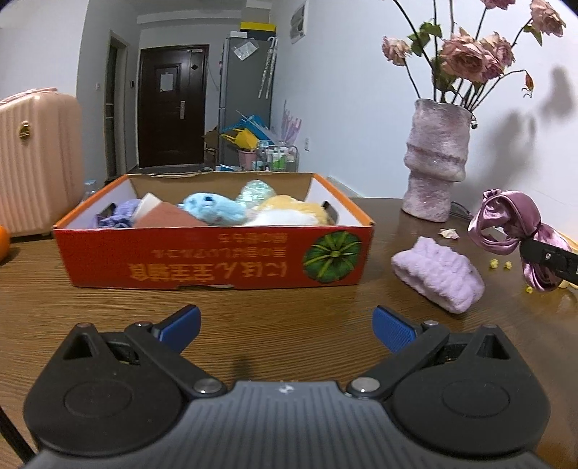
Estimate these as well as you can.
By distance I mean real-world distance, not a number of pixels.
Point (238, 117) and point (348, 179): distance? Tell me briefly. approx 6.1 feet
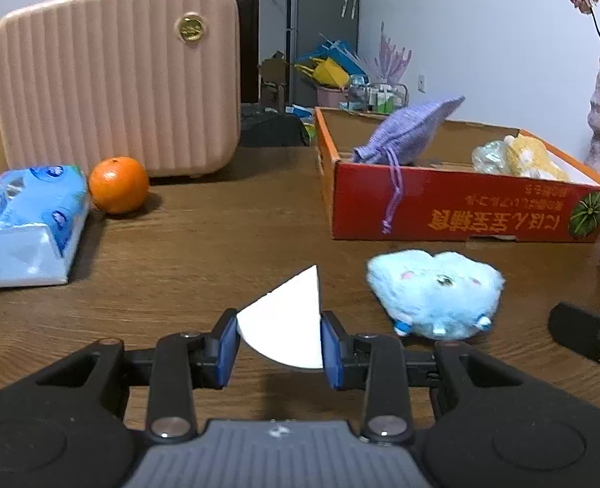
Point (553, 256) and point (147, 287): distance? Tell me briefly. approx 1.2 feet
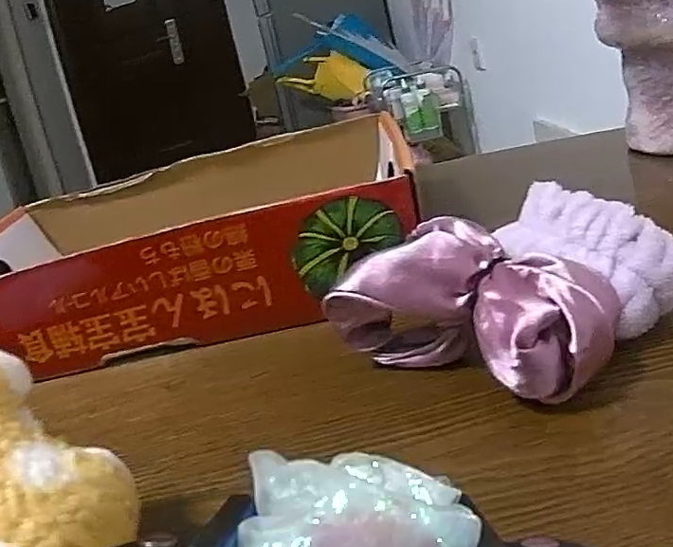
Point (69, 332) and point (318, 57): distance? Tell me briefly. approx 8.4 feet
